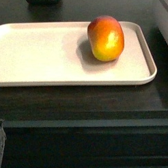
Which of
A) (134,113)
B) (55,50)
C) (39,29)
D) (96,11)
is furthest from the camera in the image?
(96,11)

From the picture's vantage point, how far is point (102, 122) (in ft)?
1.25

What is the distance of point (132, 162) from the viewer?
0.40 meters

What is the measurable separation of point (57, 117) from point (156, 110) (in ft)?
0.43

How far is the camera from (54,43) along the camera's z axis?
52.5 centimetres

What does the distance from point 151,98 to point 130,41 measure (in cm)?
17.0

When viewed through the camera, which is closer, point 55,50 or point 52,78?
point 52,78

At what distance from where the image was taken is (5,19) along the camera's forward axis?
644mm

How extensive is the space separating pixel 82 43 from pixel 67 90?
0.475 feet

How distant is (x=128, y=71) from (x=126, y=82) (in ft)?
0.13

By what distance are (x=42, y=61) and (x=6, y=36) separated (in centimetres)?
13.6

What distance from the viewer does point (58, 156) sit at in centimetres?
39.9

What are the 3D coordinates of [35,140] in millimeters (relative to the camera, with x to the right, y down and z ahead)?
(-67, 79, 391)

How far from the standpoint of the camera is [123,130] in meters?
0.38

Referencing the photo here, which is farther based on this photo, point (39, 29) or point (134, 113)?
point (39, 29)

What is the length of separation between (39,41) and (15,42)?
1.84 inches

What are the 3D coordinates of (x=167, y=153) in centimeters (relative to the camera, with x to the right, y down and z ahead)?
(11.7, 9.9, 39.4)

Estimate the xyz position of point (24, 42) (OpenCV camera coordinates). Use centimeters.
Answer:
(-11.6, -8.3, 53.3)

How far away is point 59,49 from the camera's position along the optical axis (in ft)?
1.65

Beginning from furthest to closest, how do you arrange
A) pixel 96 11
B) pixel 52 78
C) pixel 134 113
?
pixel 96 11 > pixel 52 78 > pixel 134 113

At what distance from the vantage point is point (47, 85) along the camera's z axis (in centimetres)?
41.7

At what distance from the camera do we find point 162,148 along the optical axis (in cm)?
38.9
